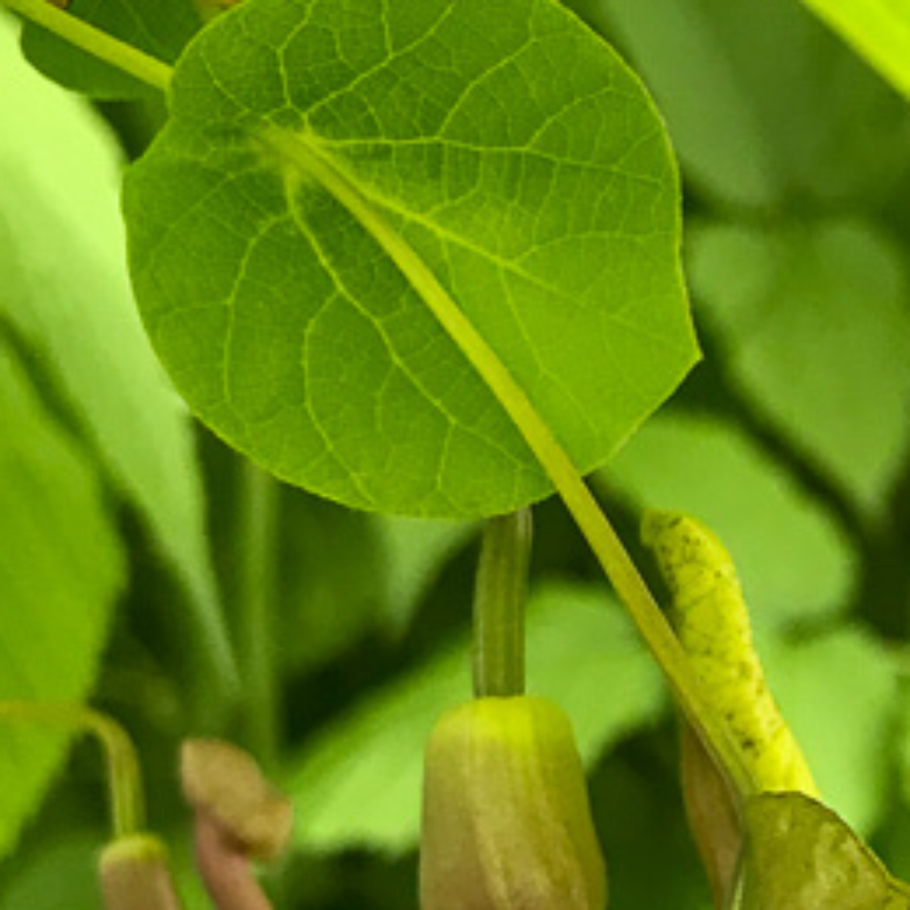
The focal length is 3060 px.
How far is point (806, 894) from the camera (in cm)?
16.7
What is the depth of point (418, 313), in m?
0.200
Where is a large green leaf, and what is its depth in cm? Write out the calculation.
Pixel: (414, 239)
Edges: (190, 50), (631, 428)
Apparent span = sqrt((631 - 190)^2 + (428 - 50)^2) = 581 px
True span: about 3.7 cm
Distance = focal length * true span / apparent span = 3060 * 3.7 / 581 = 19.5 cm
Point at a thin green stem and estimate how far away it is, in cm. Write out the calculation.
Pixel: (537, 446)
Edges: (285, 131), (747, 789)
Apparent span = sqrt((747 - 285)^2 + (789 - 131)^2) = 804 px
True span: about 4.9 cm
Distance = focal length * true span / apparent span = 3060 * 4.9 / 804 = 18.6 cm
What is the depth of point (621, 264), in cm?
19.2
